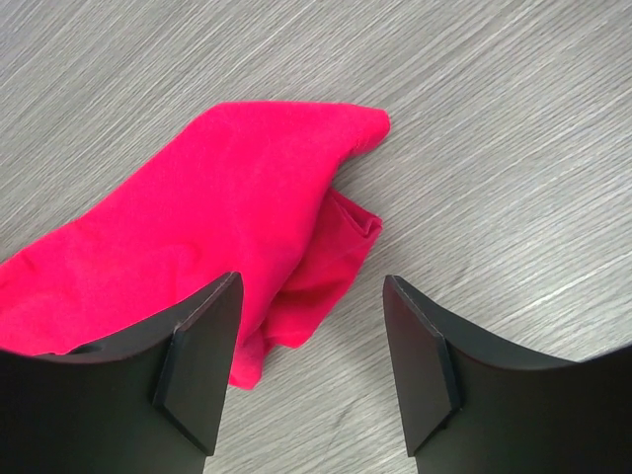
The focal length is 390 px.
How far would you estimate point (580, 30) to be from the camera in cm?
20.2

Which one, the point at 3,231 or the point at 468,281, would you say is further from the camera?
the point at 3,231

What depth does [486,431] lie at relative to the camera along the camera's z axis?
63mm

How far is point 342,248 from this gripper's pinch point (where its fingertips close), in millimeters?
73

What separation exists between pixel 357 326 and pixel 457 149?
0.117m

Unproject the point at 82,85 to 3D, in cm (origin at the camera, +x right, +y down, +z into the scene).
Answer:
(-18.0, -11.6, 29.3)

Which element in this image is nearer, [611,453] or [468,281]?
[611,453]

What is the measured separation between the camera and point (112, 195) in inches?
10.32

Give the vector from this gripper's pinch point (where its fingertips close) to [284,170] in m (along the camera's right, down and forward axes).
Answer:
(-0.016, -0.055, 0.070)

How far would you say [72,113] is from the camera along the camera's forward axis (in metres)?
0.295

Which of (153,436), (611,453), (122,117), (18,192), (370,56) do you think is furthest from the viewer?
(18,192)

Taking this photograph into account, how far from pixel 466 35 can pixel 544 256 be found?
0.429 feet

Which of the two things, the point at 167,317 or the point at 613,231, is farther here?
the point at 613,231

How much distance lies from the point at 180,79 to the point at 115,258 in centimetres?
13.1

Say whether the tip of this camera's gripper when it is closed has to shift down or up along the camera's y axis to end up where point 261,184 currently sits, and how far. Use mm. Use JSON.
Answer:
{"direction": "up", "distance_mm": 48}

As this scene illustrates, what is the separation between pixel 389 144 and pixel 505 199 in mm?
71

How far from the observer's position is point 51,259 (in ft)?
0.901

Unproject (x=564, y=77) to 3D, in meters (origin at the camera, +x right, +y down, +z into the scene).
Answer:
(0.131, -0.084, 0.203)

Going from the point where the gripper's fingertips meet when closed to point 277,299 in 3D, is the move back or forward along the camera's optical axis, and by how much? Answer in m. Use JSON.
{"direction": "forward", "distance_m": 0.078}

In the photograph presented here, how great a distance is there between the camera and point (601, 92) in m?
0.198

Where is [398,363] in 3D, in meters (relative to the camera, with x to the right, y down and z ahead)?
(0.026, 0.041, 0.123)

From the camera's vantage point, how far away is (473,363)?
0.214 ft

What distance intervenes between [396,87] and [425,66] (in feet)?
0.064

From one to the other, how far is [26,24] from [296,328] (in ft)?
1.078

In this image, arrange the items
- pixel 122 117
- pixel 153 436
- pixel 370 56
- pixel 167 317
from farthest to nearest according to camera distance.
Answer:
1. pixel 122 117
2. pixel 370 56
3. pixel 167 317
4. pixel 153 436

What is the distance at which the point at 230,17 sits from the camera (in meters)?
0.260

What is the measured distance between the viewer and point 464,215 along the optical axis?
0.706ft
